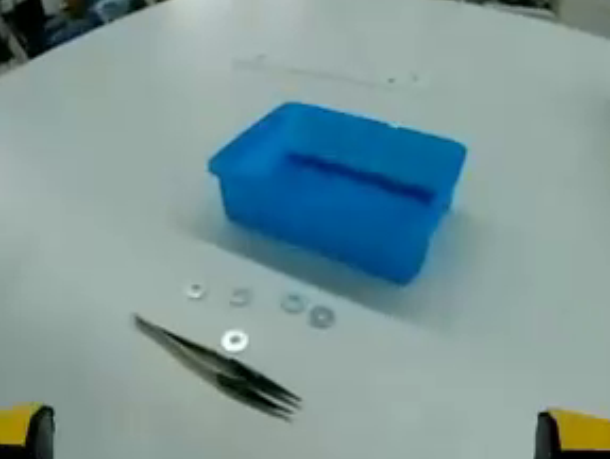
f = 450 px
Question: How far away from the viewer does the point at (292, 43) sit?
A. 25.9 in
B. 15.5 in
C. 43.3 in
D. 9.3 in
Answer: A.

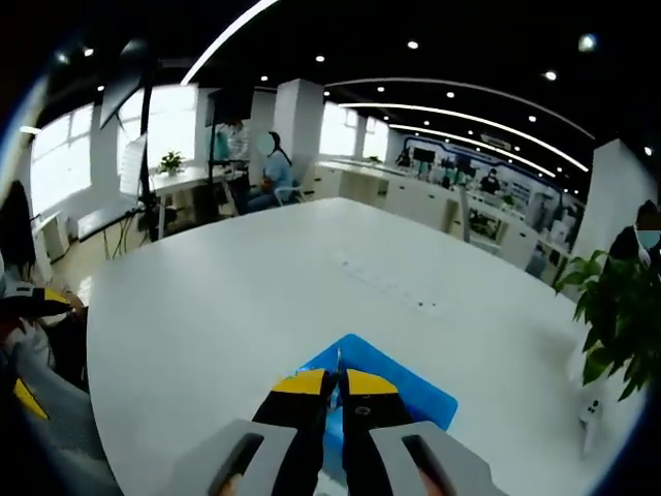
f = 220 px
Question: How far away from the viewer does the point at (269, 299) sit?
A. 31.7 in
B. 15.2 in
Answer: B.

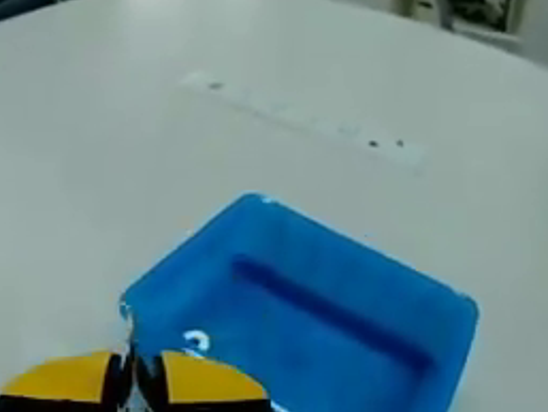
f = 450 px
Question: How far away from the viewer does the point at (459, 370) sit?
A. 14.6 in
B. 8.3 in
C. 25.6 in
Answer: B.

